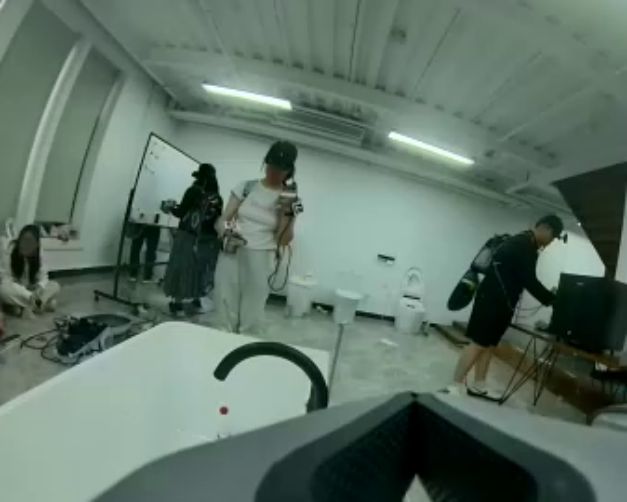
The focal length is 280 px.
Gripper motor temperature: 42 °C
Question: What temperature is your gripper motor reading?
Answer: 42 °C

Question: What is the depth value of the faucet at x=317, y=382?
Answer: 0.47 m

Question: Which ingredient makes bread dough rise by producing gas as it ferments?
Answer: Yeast

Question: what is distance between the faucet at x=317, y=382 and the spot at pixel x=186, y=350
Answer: 0.94 m

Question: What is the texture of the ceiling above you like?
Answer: The ceiling has a ridged look, with beams running across it.

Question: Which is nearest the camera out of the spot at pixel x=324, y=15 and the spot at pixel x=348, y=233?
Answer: the spot at pixel x=324, y=15

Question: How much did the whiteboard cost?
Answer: I can't tell from the photo

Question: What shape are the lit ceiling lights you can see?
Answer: Long, thin strips

